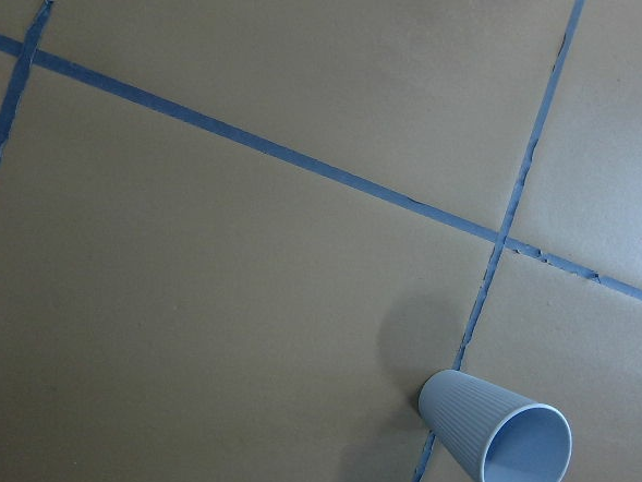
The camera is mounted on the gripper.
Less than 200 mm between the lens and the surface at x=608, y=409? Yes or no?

No.

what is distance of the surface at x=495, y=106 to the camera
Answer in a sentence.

It's about 449 mm away.

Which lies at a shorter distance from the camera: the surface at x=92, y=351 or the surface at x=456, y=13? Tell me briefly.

Should be the surface at x=92, y=351.

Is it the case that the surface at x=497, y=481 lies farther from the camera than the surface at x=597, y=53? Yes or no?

No.

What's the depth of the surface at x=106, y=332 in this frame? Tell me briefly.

Approximately 361 mm.

